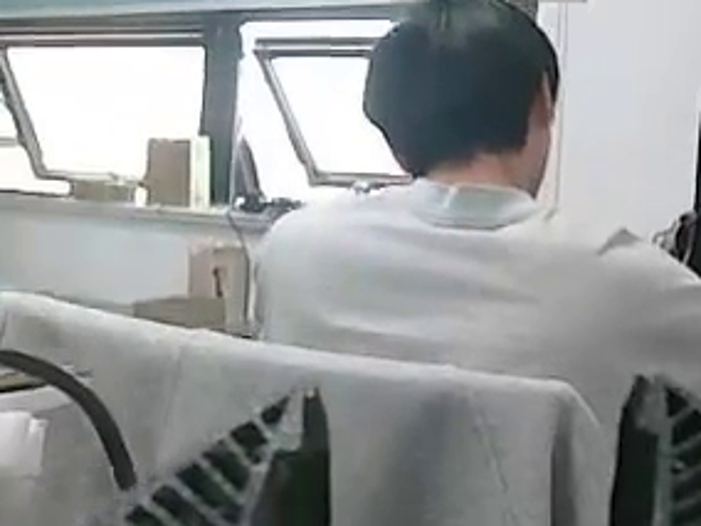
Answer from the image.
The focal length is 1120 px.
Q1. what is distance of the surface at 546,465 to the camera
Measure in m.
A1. 0.605 m

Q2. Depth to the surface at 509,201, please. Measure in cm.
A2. 87.4 cm

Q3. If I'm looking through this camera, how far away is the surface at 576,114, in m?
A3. 1.939 m

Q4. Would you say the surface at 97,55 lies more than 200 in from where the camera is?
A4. Nope

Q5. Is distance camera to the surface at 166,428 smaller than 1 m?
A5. Yep

